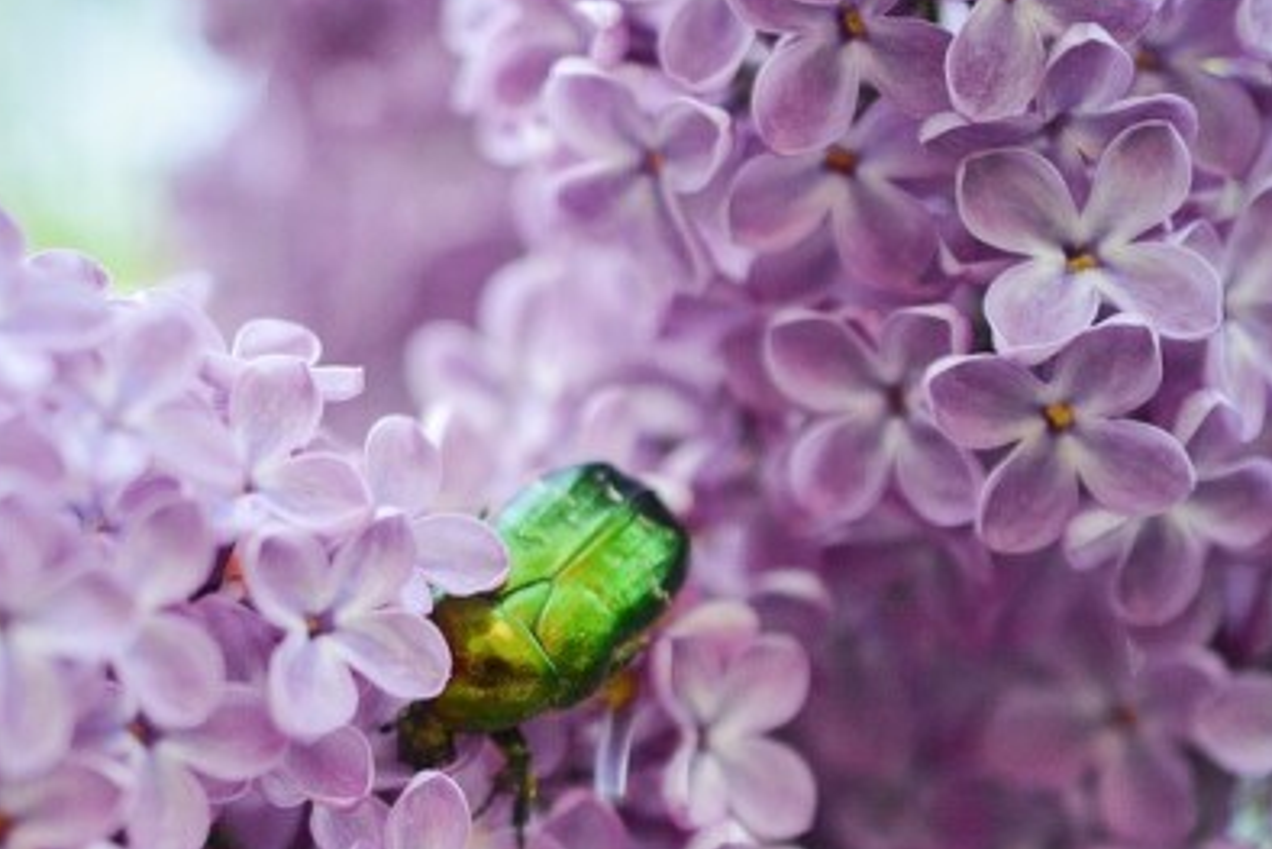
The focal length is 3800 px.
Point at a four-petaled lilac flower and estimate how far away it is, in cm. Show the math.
Position in the image: (1089, 243)
Opposite edges: (963, 221), (1212, 269)
Size in pixels = sqrt((1212 - 963)^2 + (269 - 221)^2) = 254 px
Actual size ≈ 1.4 cm
Distance = focal length * actual size / size in pixels = 3800 * 1.4 / 254 = 20.9 cm
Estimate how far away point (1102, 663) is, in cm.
22.7
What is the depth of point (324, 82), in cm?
32.6
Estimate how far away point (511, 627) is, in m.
0.209
